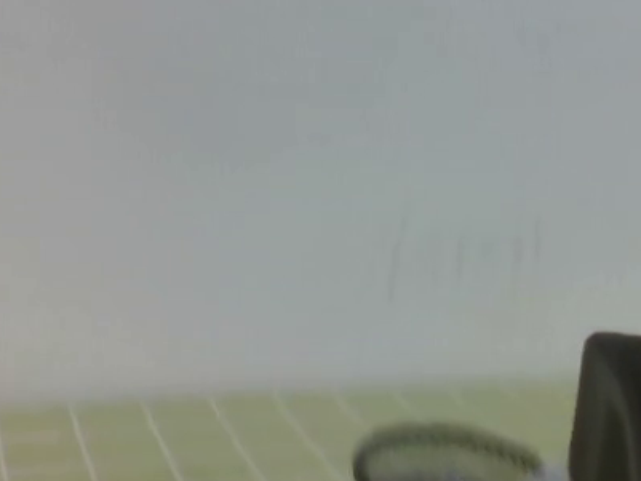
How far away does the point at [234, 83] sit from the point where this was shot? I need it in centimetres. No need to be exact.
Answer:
62 centimetres
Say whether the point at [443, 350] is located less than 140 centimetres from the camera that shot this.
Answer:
Yes
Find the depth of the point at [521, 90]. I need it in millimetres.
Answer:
699 millimetres
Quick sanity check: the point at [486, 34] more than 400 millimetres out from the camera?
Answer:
Yes
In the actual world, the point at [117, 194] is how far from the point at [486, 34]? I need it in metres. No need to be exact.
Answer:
0.28 metres
